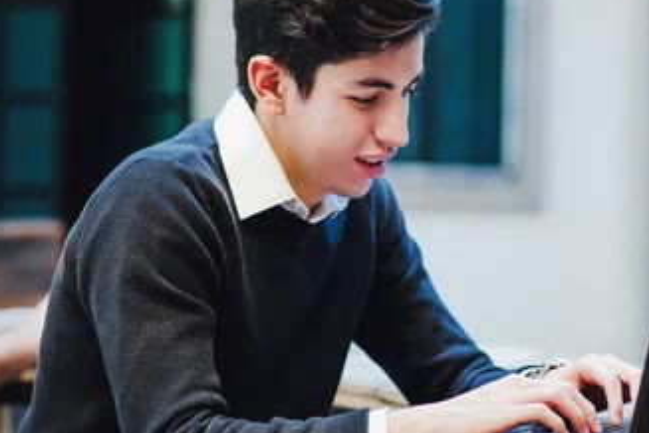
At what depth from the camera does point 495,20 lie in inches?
360

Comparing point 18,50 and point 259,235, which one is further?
point 18,50

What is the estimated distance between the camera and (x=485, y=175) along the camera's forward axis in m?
9.10

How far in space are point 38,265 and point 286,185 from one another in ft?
11.9

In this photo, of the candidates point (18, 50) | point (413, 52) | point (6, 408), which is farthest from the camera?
point (18, 50)

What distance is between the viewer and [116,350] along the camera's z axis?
2.25 meters

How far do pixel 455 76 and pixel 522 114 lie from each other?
14.0 inches

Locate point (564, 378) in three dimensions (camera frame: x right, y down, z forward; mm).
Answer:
(305, 206, 2535)

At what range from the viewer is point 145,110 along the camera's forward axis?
9.19m

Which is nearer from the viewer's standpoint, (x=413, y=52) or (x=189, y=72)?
(x=413, y=52)

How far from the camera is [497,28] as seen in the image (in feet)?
30.1

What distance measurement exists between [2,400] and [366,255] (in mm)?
1429

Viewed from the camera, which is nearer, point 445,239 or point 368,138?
point 368,138

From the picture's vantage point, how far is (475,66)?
914 cm

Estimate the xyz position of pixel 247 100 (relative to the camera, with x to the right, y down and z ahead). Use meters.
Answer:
(-0.10, -0.15, 2.53)

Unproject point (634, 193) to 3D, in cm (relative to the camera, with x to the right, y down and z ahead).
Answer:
(144, -11, 926)

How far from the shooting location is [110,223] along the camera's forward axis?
2.33 metres

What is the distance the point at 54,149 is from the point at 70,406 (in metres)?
6.40

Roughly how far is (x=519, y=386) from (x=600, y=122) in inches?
280

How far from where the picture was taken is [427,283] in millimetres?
2832

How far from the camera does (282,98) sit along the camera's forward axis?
2466 millimetres

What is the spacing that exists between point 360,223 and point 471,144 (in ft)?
21.3

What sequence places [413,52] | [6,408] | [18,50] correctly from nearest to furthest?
[413,52]
[6,408]
[18,50]
